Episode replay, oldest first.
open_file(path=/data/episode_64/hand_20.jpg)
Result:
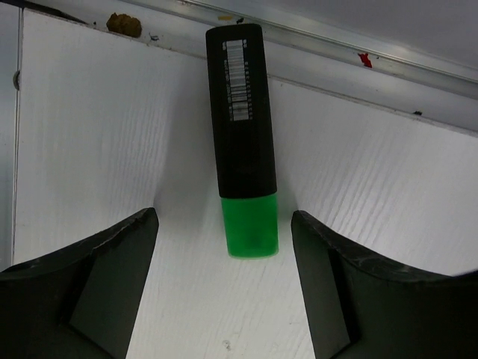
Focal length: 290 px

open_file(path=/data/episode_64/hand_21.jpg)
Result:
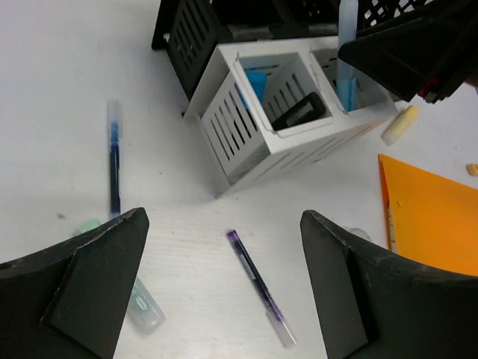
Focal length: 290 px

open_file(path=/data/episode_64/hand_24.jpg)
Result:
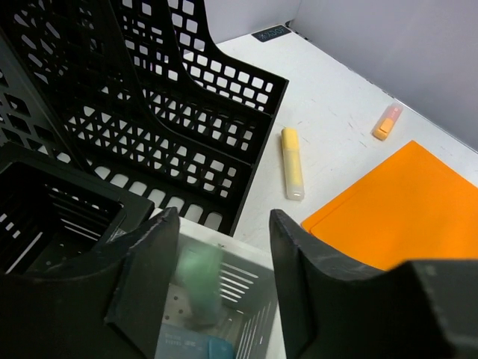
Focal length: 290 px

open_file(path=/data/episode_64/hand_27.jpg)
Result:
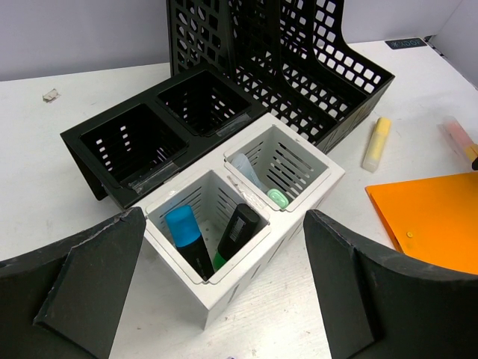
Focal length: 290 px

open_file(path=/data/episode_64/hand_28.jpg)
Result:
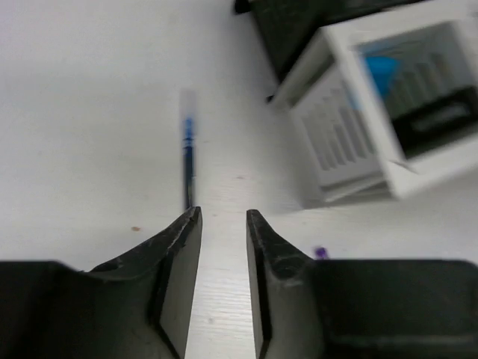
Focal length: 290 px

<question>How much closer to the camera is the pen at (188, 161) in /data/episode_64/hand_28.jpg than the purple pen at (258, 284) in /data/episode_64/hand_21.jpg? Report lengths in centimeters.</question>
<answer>4.3</answer>
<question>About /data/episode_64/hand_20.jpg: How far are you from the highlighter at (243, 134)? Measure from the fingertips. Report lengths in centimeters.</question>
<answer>4.5</answer>
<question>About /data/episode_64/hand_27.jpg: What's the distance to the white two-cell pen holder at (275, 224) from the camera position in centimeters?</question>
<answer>25.3</answer>
